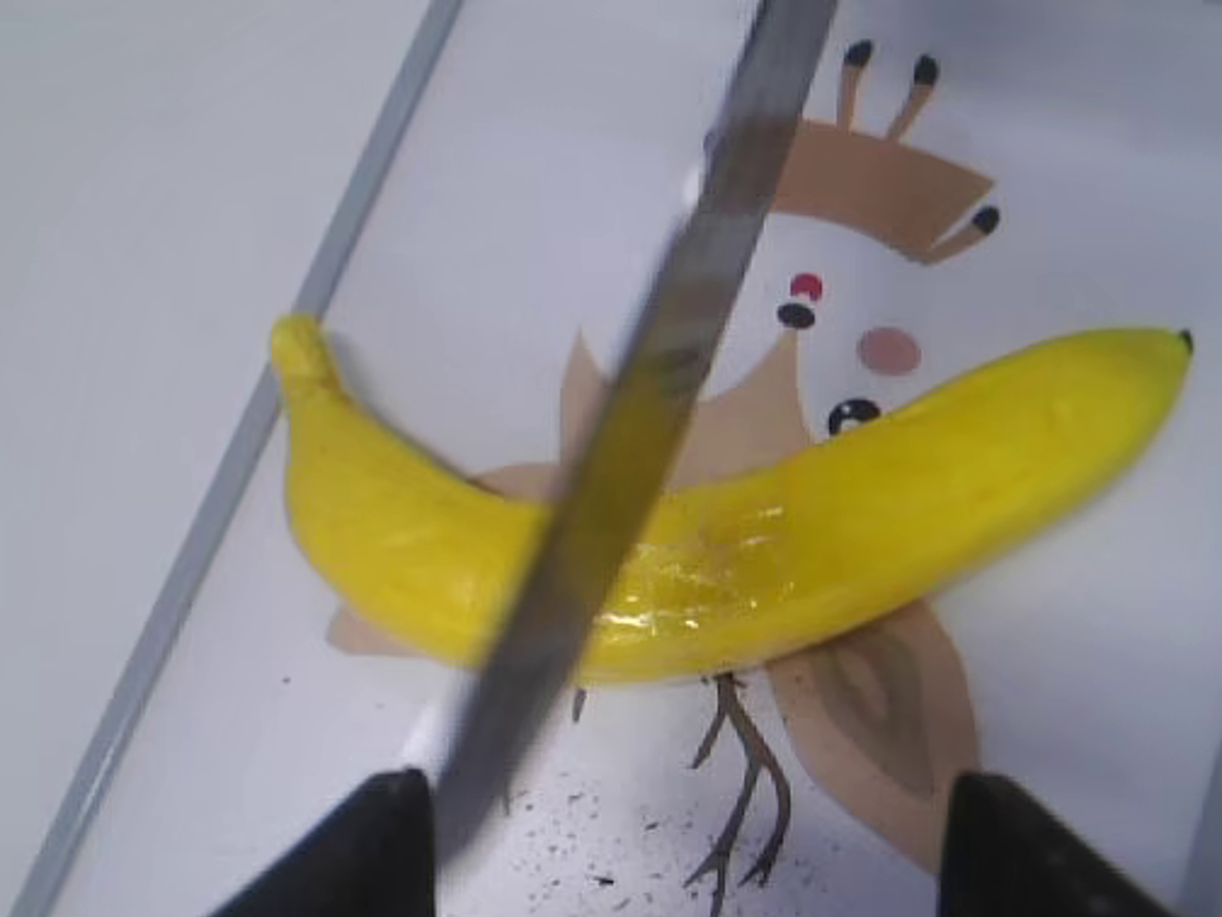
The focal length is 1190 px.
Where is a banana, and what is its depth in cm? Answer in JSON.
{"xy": [764, 564], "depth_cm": 21.3}
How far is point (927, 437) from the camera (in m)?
0.216
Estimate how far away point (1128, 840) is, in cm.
22.9
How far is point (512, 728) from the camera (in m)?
0.244
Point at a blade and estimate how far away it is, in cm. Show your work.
Position in the image: (636, 437)
Edges: (602, 413), (678, 445)
Size in pixels = √((678 − 602)² + (445 − 413)²) = 82 px
True size ≈ 1.8 cm
Depth = focal length × true size / size in pixels = 1190 × 1.8 / 82 = 26.1 cm
